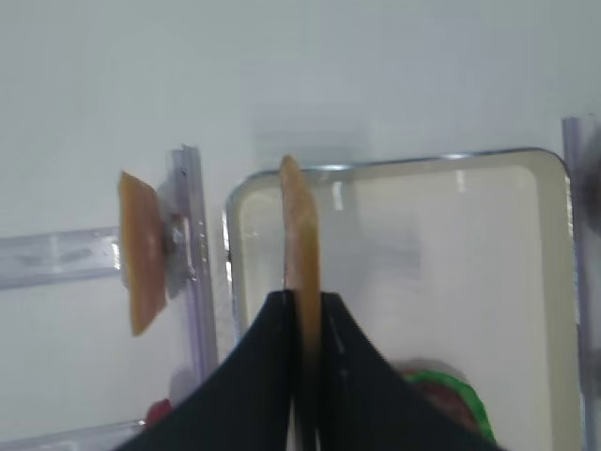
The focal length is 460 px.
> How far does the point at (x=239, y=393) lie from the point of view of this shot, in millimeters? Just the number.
73
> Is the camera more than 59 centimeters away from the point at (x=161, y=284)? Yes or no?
no
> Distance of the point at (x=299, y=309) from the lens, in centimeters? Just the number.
10.3
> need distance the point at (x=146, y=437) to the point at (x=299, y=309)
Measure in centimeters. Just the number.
4.7
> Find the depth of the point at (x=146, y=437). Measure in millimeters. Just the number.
61
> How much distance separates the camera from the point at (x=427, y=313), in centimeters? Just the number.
34.6
